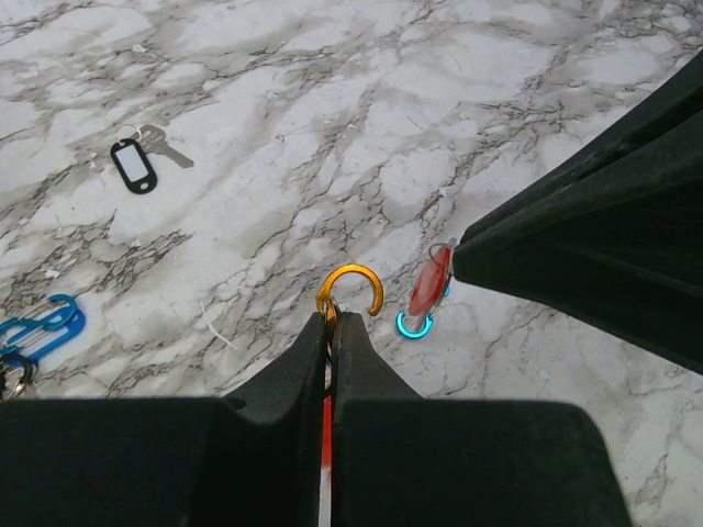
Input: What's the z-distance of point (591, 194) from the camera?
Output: About 9.3cm from the camera.
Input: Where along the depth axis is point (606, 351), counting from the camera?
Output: Somewhere near 29.3cm.
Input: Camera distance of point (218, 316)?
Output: It's roughly 28.0cm from the lens.
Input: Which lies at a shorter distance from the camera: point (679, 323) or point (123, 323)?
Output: Point (679, 323).
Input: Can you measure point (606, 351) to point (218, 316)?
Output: ~26.3cm
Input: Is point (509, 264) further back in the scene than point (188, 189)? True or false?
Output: False.
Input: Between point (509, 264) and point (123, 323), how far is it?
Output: ~24.7cm
